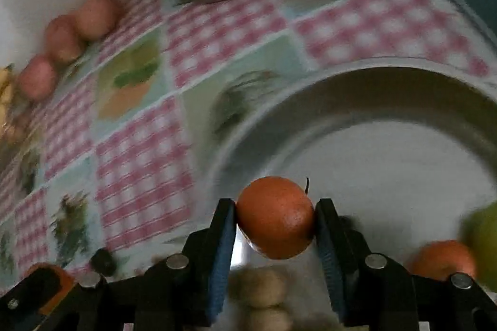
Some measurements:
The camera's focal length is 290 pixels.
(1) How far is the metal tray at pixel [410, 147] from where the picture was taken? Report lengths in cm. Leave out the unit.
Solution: 17.5
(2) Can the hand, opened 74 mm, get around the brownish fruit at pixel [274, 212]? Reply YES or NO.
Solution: YES
